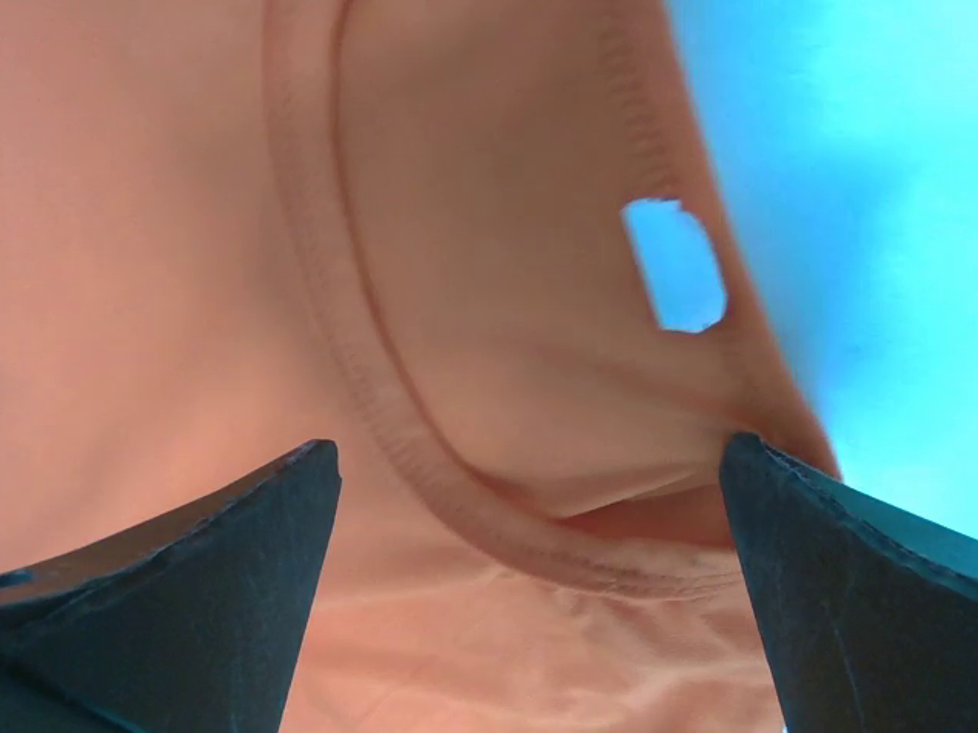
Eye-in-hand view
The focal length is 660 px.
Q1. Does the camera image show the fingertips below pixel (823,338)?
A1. Yes.

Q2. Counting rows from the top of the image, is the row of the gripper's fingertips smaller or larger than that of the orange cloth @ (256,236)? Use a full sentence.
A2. The row number is larger for the gripper's fingertips.

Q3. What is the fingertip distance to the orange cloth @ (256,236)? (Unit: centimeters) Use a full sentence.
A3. The gap from the gripper tips to the orange cloth is around 8.0 centimetres.

